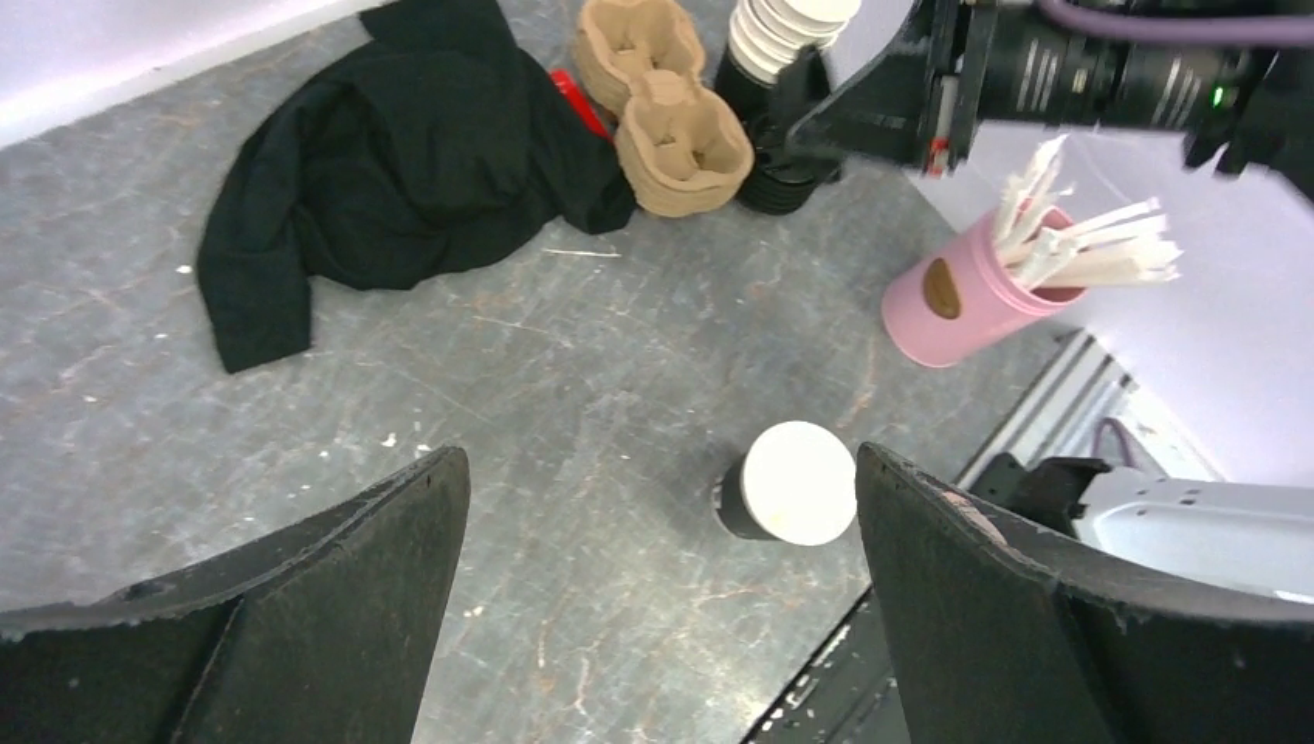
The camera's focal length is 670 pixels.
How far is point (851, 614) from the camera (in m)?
0.57
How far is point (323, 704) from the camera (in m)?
0.09
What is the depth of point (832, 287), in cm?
67.8
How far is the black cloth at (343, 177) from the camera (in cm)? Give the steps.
Actual size ≈ 30.0 cm
Opposite edges: (204, 231), (560, 93)
Apparent size = √((560 − 204)² + (231 − 93)²) = 382 px
Distance from the camera = focal length × actual size / apparent size = 670 × 30.0 / 382 = 52.6 cm
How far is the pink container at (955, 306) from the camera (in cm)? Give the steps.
Actual size ≈ 9.6 cm
Opposite edges: (941, 250), (1004, 337)
Apparent size = √((1004 − 941)² + (337 − 250)²) = 107 px
Distance from the camera = focal length × actual size / apparent size = 670 × 9.6 / 107 = 60.1 cm
